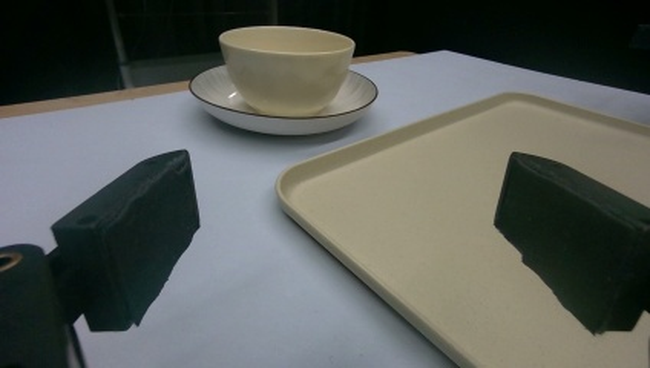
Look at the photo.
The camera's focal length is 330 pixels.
Query: What distance is there between the surface at <394, 278> and the surface at <537, 134> in mm?
Result: 271 mm
Query: Where in the image do you see the bowl, and how far from the camera (in mm)? Write "None" for anything that's not in the picture.
Result: <287, 65>, 257 mm
